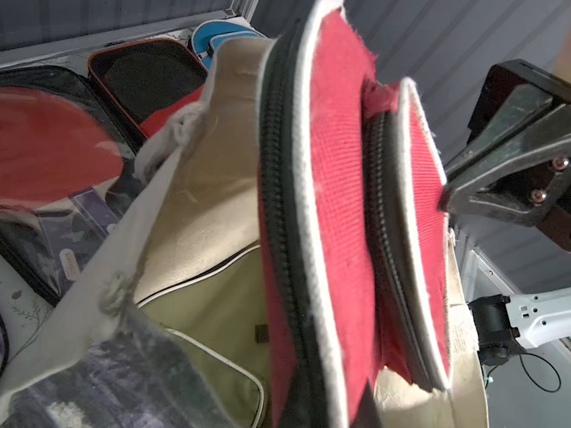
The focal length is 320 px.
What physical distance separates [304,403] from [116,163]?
17.12 inches

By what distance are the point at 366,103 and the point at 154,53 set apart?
20.72 inches

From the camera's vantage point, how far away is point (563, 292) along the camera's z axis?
1.376ft

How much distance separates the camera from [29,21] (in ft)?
1.531

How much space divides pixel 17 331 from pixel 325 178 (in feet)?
1.291

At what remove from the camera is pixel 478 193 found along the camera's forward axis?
15.7cm

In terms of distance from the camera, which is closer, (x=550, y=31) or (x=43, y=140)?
(x=43, y=140)

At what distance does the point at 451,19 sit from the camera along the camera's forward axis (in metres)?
0.556

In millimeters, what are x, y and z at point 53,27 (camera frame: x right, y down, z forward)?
(-328, -252, 498)

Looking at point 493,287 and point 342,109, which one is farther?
point 493,287

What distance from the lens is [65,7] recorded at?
0.486 m

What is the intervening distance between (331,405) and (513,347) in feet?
1.713

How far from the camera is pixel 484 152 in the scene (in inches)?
5.83

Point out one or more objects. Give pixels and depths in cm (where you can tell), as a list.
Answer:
- olive cover (214, 309)
- red paddle (14, 145): 39.0 cm
- red-and-black case (148, 79): 50.4 cm

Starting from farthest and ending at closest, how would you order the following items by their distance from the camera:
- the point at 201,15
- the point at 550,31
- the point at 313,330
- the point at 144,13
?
the point at 201,15
the point at 144,13
the point at 550,31
the point at 313,330

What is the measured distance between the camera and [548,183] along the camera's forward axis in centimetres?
15.4

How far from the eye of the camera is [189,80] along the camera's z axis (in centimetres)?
54.0

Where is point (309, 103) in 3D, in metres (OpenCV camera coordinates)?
(0.006, -0.025, 0.077)
